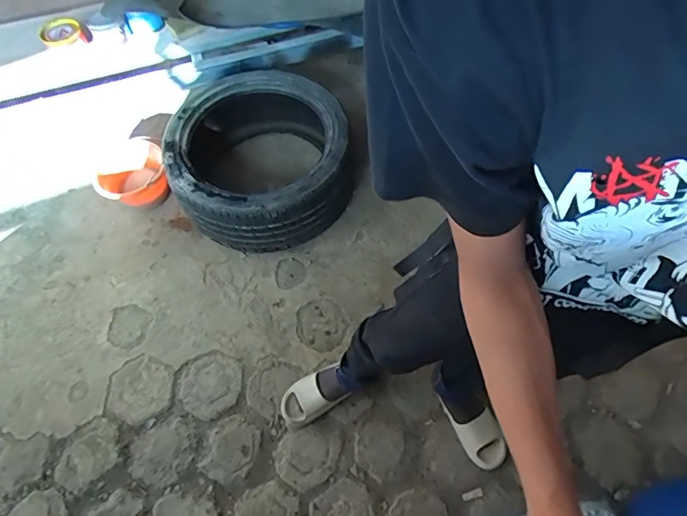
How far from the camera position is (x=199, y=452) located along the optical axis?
1277 mm

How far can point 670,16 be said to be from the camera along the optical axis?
0.557 feet

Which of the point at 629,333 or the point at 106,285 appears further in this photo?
the point at 106,285

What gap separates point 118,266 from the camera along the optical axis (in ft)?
5.063

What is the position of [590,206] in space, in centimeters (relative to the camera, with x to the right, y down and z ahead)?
(13.3, -2.8, 24.7)

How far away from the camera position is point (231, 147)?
167.1 cm

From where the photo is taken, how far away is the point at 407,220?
162.3cm

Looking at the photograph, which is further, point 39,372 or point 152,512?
point 39,372

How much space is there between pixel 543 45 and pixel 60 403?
155.4 cm

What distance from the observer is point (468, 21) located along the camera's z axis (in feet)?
0.681

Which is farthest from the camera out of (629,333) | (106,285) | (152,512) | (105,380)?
(106,285)

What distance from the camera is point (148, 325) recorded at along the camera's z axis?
1464 mm

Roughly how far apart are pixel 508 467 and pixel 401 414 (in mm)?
316

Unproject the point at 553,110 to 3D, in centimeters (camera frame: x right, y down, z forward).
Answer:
(9.9, -6.9, 21.6)

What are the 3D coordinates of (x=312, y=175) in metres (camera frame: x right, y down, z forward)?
(-0.094, -0.245, 1.369)

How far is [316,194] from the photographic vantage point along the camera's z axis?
1.396m

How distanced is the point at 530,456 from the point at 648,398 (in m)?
1.150

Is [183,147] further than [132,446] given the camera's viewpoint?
Yes

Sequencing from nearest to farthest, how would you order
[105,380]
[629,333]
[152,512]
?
[629,333], [152,512], [105,380]

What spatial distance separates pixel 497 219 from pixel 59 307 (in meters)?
1.541

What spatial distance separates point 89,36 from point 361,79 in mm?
888

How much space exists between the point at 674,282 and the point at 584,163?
18.8cm

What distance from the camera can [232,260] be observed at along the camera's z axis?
1.565 metres
